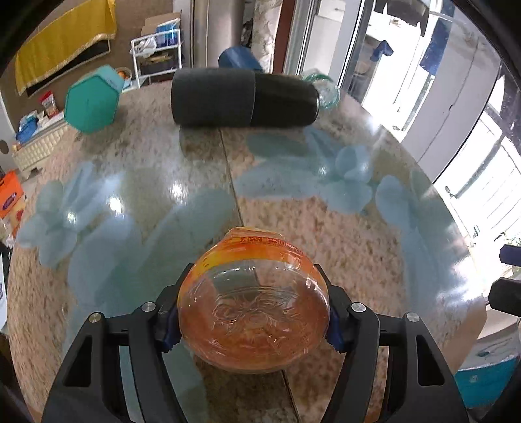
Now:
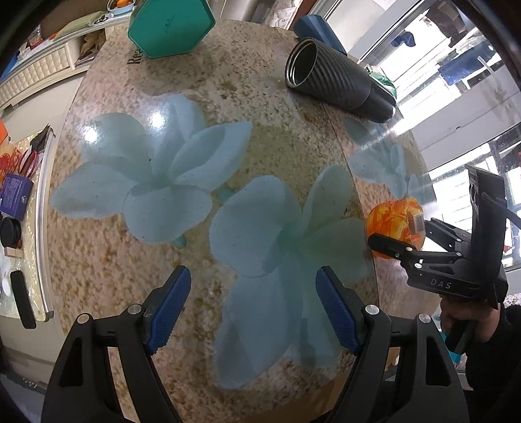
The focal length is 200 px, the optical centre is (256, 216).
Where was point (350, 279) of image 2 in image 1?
hidden
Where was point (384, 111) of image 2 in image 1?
[298, 106]
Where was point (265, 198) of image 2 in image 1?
[110, 235]
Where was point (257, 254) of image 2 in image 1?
[93, 286]
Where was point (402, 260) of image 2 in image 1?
moved
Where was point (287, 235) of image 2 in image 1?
[120, 271]
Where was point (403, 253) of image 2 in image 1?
moved
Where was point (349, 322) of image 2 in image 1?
on the gripper
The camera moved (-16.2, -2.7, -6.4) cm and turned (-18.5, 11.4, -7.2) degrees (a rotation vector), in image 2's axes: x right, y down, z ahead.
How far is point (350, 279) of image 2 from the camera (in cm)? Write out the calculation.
Match in image 1: hidden, so can't triangulate
Depth by eye: about 18.6 cm
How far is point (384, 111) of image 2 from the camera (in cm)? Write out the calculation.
Match in image 1: (298, 106)
Lens distortion: too large to triangulate
Depth by eye: about 22.9 cm
